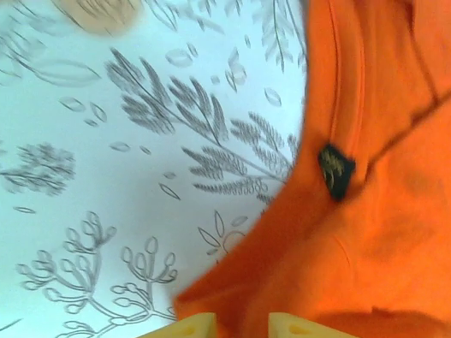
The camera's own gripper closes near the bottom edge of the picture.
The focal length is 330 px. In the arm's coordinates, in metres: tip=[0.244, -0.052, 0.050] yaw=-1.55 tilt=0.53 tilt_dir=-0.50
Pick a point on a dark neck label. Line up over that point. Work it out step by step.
Dark neck label: pixel (335, 169)
Spot straight below the gripper: (218, 298)
Error right in the picture ≈ 0.044 m
Error up in the picture ≈ 0.048 m
Picture right, in the arm's axes = (cos(yaw), sin(yaw)) = (cos(-1.55), sin(-1.55)) = (0.021, -1.000)
Picture up, in the arm's axes = (-sin(yaw), cos(yaw)) = (1.000, 0.021)
Move = error right × picture right + error up × picture up = 0.044 × (0.021, -1.000) + 0.048 × (1.000, 0.021) = (0.049, -0.043) m
New position = tip + move = (0.244, -0.052) + (0.049, -0.043) = (0.293, -0.095) m
Distance to move = √(0.049² + (-0.043)²) = 0.065 m
Lined up before the move (within 0.02 m)? 0.065 ≥ 0.02, so no
